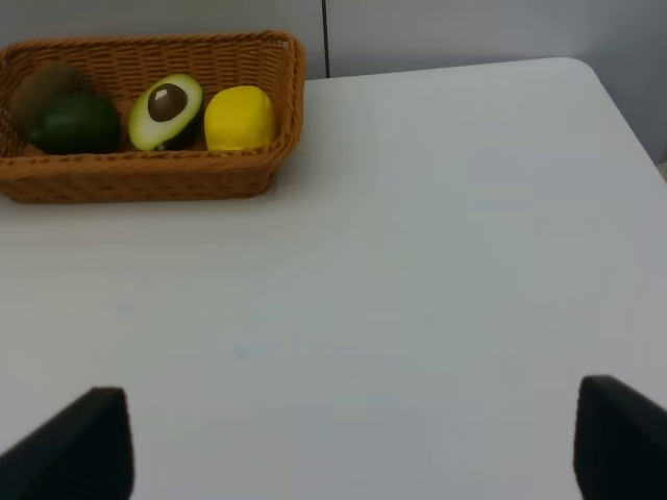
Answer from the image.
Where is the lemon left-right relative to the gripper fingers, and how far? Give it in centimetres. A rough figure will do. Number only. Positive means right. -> -8
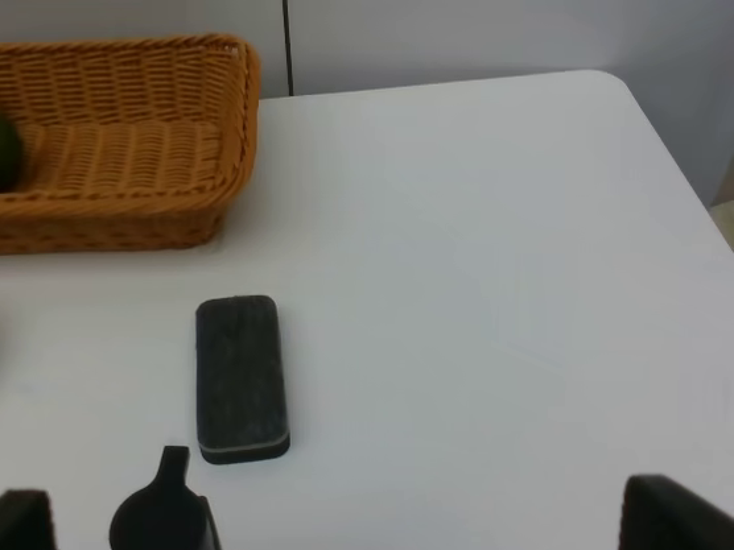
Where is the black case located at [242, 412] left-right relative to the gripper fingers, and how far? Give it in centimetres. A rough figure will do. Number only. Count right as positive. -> -4
